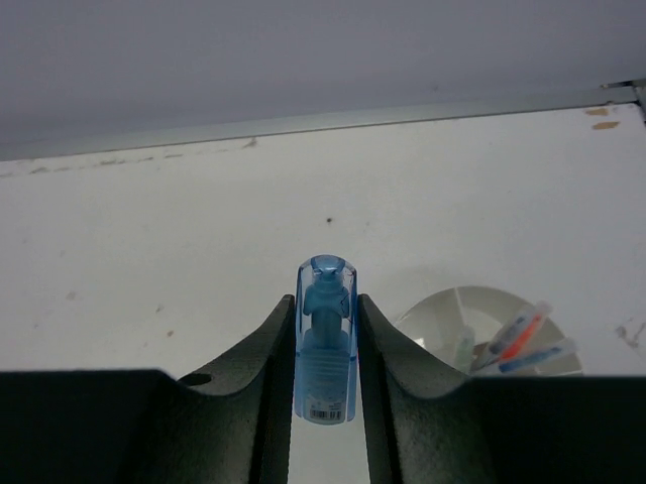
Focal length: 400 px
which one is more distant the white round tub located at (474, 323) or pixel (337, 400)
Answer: white round tub located at (474, 323)
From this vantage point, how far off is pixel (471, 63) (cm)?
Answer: 42.2
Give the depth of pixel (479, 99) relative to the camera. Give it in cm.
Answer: 46.8
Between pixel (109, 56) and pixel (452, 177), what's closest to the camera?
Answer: pixel (109, 56)
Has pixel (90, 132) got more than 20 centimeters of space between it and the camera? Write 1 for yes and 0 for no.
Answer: 1
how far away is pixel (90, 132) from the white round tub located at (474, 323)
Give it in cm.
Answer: 45.6
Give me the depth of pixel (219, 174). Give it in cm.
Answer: 42.5
